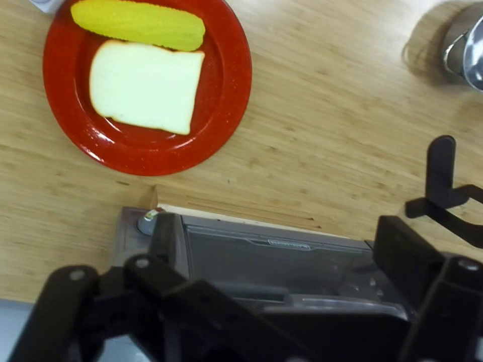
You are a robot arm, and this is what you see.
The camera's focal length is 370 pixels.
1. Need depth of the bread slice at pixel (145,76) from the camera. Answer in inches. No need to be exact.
Estimated at 18in.
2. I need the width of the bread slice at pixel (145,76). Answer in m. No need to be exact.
It's about 0.13m across.
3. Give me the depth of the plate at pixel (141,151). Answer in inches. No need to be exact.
That's 20in.
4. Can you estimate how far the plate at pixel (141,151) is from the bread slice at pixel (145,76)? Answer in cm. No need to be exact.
Approximately 10cm.
